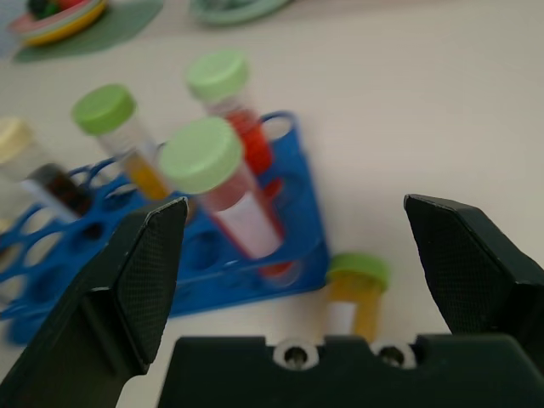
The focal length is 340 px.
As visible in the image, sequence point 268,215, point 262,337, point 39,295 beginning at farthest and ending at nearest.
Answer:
1. point 39,295
2. point 268,215
3. point 262,337

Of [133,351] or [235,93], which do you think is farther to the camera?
[235,93]

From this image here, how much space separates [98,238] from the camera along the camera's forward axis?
0.231 m

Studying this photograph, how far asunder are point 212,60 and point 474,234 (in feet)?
0.559

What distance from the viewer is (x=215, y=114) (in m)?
0.197

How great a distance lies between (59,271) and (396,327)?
0.213m

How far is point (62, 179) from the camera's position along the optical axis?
0.752 ft

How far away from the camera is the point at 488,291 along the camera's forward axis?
6.7 cm

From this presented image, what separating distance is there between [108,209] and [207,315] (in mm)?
107

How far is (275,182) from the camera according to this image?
0.215 meters

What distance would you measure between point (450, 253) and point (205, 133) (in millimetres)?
102

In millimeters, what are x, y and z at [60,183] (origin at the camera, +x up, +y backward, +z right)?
(15, -229, -144)

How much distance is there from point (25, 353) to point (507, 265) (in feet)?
0.283

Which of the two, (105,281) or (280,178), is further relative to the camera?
(280,178)

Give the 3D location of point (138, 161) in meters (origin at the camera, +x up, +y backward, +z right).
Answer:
(0.027, -0.212, -0.083)

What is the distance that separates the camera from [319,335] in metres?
0.193

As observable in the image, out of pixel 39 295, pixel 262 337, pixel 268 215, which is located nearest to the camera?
pixel 262 337

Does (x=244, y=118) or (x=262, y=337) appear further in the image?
(x=244, y=118)

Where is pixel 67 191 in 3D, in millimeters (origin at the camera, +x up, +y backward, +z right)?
(9, -233, -142)

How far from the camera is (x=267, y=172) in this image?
22.3cm

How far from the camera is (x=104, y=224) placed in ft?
0.773

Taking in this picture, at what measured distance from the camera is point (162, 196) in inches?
9.22

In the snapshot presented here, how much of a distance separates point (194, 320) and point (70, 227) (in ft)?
0.372
